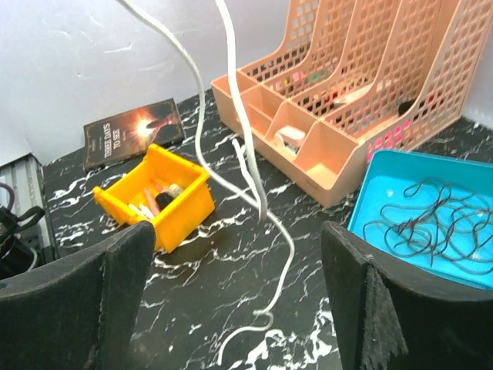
Q: Turning the image 90 degrees counterclockwise, in which half would the yellow bin at <164, 167> land, bottom or top?
(A) bottom (B) top
A: A
Q: After a top-bottom mirror of this image, would the part of the teal tray at <397, 169> sit in the right or left half?
(A) left (B) right
A: B
